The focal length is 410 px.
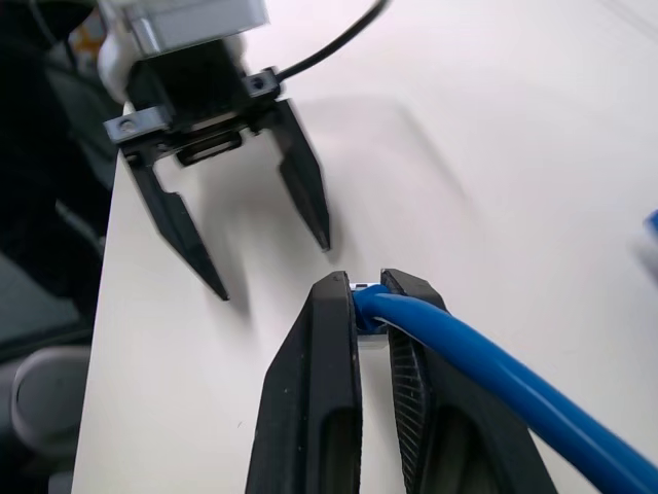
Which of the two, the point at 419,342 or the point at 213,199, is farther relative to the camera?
the point at 213,199

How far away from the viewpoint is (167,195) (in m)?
0.176

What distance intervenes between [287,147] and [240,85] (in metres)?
0.036

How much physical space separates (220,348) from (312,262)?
0.192ft

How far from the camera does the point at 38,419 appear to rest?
0.995ft

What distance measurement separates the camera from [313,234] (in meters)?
0.197

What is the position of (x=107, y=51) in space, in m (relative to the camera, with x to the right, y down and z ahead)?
(-0.085, -0.077, 0.156)

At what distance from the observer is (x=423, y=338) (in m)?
0.065

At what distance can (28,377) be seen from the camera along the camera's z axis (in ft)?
1.022

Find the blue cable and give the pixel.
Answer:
(483, 372)

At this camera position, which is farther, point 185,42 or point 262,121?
point 262,121

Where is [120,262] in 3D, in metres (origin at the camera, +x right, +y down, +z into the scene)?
(-0.110, 0.007, 0.218)

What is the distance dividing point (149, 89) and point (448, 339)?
14.9 cm

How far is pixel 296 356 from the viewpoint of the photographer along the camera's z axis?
0.068 m

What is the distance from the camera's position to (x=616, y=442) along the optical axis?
0.163ft

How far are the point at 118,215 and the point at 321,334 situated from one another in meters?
0.207

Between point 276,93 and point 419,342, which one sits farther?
point 276,93

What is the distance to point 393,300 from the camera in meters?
0.074
